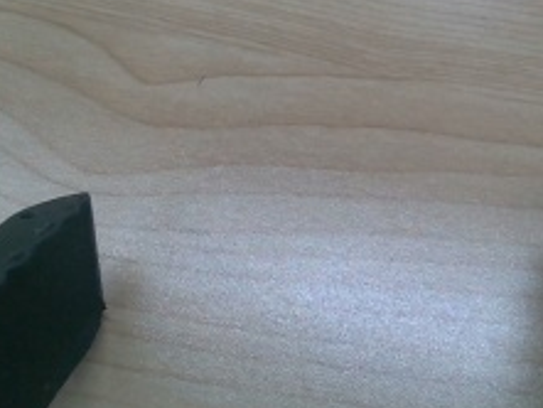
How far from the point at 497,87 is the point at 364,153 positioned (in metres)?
0.036

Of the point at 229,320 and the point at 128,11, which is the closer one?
the point at 229,320

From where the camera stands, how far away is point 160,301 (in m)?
0.106

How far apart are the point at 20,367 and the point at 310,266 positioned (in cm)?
5.6

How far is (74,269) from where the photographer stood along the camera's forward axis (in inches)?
3.17

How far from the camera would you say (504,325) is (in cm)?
10.1

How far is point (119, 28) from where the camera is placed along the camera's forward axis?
0.133 m

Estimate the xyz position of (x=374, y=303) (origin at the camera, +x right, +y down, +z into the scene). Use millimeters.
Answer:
(20, 19, 104)

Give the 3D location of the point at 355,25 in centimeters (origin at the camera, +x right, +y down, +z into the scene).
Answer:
(2.1, -4.4, 13.0)

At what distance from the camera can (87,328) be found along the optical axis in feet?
0.302

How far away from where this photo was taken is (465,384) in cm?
9.7

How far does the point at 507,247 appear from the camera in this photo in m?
0.107

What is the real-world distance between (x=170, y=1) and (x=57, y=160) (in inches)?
1.97

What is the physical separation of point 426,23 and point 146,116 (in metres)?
0.072

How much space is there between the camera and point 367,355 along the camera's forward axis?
3.94 inches

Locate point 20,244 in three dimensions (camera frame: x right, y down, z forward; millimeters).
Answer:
(-32, 5, 71)

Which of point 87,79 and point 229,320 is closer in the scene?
point 229,320

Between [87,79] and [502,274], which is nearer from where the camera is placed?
[502,274]

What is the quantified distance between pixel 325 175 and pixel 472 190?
31mm

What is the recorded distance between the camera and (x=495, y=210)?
0.110 meters

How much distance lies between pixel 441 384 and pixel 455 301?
0.053 ft
